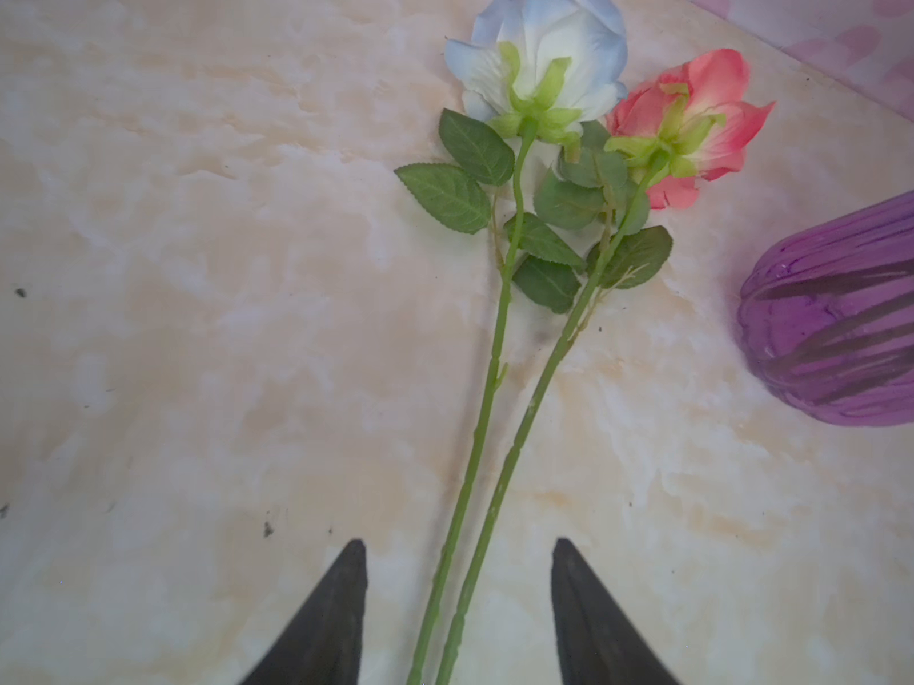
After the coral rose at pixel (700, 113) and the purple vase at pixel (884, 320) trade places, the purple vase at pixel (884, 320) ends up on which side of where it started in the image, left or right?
left
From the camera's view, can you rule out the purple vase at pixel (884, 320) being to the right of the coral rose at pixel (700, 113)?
no
